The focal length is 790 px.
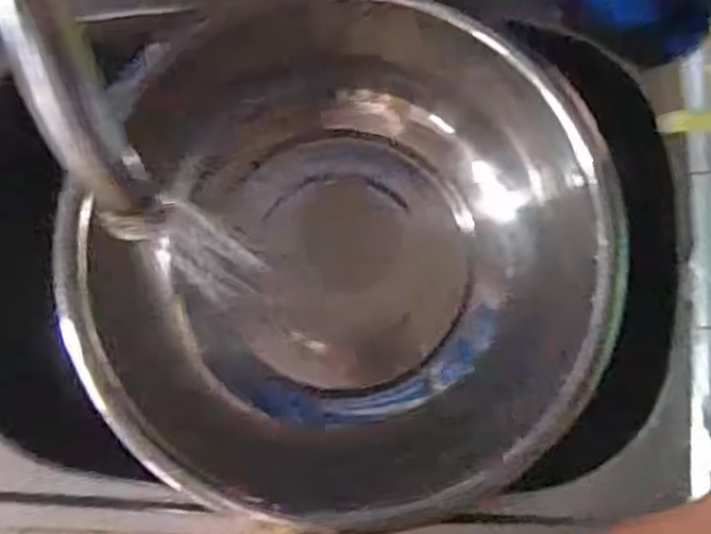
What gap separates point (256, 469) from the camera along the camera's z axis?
49.8 cm

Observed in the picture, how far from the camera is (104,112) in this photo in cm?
23.8

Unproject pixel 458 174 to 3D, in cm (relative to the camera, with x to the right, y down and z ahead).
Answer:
(7.5, -6.8, 58.5)

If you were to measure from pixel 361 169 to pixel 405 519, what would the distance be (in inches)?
10.40

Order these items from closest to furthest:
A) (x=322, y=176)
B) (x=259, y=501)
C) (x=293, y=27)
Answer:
(x=259, y=501) → (x=293, y=27) → (x=322, y=176)

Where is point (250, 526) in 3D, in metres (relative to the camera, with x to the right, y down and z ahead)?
(-0.068, 0.163, 0.497)

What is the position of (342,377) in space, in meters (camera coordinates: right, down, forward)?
(-0.012, 0.091, 0.655)

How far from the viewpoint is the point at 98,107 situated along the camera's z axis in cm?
23.6

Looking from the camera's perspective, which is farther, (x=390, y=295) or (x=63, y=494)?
(x=390, y=295)

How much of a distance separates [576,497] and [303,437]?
179 mm

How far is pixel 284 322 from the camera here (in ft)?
2.089

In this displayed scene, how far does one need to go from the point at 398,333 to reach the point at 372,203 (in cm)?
11.0

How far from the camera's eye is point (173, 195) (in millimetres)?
579

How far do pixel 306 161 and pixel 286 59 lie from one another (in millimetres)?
83

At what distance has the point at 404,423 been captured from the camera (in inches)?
20.46

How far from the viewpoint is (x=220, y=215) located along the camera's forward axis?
60.2 cm

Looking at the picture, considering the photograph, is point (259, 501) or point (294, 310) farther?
point (294, 310)

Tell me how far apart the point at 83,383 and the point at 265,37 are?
26.6cm

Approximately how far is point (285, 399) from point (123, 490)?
117mm

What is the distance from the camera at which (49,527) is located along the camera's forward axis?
50.2 cm

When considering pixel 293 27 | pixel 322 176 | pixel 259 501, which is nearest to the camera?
pixel 259 501

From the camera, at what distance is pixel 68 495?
0.501 m

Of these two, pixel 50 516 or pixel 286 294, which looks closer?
pixel 50 516
